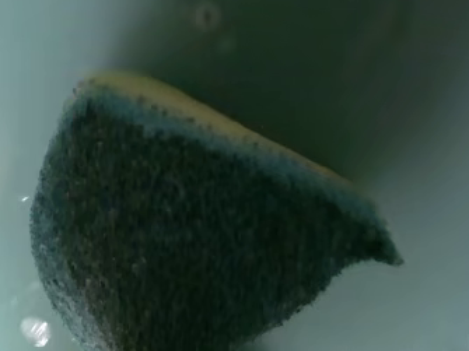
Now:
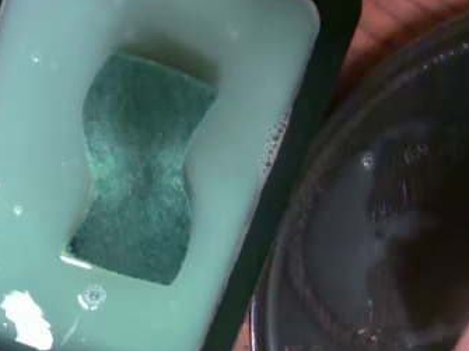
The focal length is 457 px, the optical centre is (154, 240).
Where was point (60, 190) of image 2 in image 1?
[14, 339]
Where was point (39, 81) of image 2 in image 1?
out of view
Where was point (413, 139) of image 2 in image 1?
out of view
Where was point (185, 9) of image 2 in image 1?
out of view
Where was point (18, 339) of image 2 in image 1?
out of view
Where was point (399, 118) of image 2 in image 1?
out of view
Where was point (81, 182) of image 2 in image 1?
[55, 331]
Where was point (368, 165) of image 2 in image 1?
out of view
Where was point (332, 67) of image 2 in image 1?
out of view
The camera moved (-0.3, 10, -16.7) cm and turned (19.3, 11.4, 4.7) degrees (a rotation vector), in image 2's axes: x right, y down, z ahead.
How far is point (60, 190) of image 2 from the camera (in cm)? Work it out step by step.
Same point in image 1: (14, 339)
Lens distortion: small
Without the rotation = (14, 339) rotated by (-19.3, -11.4, -4.7) degrees = (-109, 560)
Parallax in y = 560 - 190 = 370 px
Pixels from centre = 560 - 240 = 320 px
Depth = (focal length * move down - pixels from centre * move ahead) / parallax = (457 * 10 - 320 * (-16.7)) / 370 = (4570 - (-5344)) / 370 = 9914 / 370 = 26.8 cm
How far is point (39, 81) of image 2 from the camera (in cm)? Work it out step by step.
Same point in image 1: out of view, so can't triangulate
Depth ~ 25.7 cm
